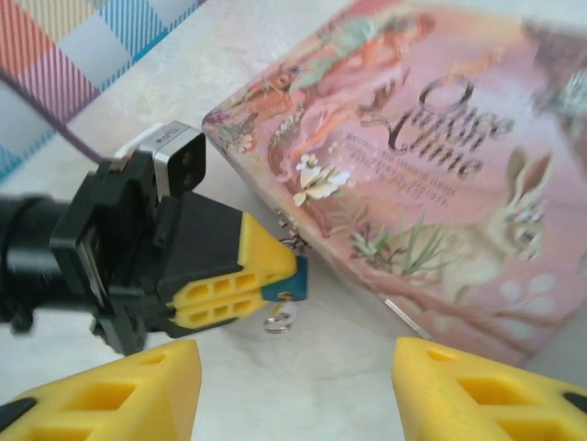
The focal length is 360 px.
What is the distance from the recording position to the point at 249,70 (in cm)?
45.6

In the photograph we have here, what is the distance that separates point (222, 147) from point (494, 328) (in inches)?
7.48

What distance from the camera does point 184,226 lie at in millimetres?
178

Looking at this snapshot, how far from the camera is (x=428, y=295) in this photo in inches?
5.69

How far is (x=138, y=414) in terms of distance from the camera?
61mm

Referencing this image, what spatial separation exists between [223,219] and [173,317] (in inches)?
2.15

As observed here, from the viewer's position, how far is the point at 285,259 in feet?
0.62

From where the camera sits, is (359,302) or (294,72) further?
(294,72)

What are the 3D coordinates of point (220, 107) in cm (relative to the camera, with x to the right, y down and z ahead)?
(-5.3, -8.8, 27.5)

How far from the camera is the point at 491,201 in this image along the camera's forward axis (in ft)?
0.51

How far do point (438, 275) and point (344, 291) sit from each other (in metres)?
0.11

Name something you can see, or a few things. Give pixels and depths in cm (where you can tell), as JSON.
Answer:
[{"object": "padlock", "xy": [288, 289], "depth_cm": 19.0}, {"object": "small ring", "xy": [279, 322]}]

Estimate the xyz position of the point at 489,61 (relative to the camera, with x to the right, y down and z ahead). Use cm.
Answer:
(11.2, -9.0, 20.1)

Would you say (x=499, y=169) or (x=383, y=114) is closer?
(x=499, y=169)

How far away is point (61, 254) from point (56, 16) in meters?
0.60

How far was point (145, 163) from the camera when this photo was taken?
0.570 ft

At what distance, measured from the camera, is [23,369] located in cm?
31.6
